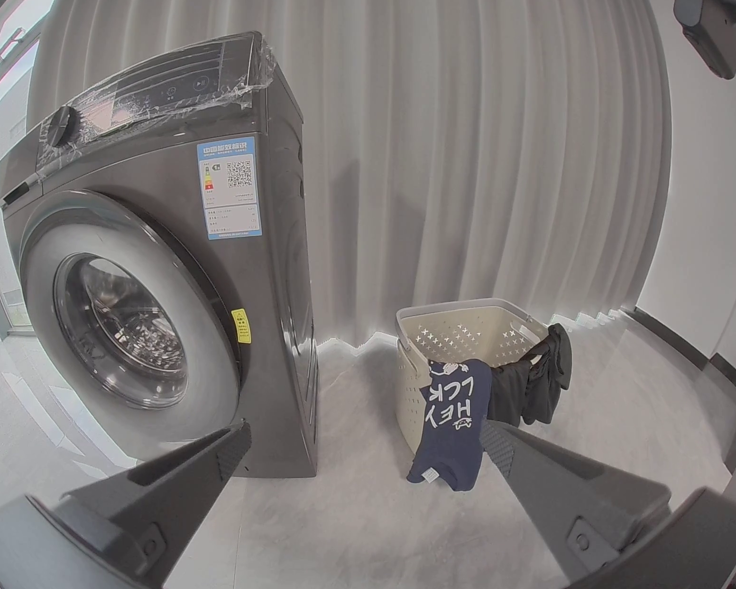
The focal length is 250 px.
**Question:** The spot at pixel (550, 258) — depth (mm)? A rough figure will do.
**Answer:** 1043

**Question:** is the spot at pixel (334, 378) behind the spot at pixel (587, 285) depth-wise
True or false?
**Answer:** False.

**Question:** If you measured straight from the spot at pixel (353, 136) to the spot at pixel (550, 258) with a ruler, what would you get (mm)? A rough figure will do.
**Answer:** 1048

